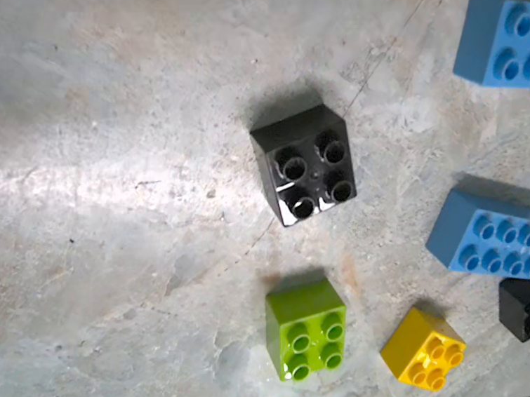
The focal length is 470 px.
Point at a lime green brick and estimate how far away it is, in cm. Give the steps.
Position in the image: (307, 311)
Edge pixels: (296, 287), (317, 370)
Apparent size = √((317 - 296)² + (370 - 287)²) = 86 px
Physical size ≈ 3.6 cm
Distance from the camera = focal length · physical size / apparent size = 470 · 3.6 / 86 = 19.7 cm
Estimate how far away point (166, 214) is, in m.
0.178
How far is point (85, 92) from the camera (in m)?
0.151
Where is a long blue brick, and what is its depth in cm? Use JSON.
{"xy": [489, 238], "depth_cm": 22.2}
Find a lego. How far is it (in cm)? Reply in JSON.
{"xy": [526, 45], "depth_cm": 19.0}
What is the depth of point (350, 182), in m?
0.178
